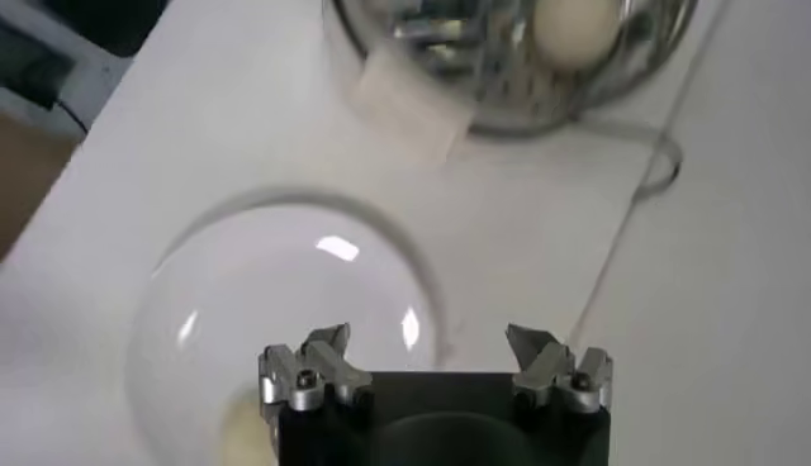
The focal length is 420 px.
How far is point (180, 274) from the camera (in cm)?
41.9
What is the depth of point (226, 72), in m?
0.44
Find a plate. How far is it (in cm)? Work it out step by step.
Pixel: (285, 271)
Edges: (126, 381), (407, 259)
Span in pixels = √((407 − 126)² + (381 − 259)²) = 306 px
Physical span ≈ 31.0 cm
Distance = focal length × physical span / span in pixels = 420 × 31.0 / 306 = 42.5 cm
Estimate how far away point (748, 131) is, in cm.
51.8
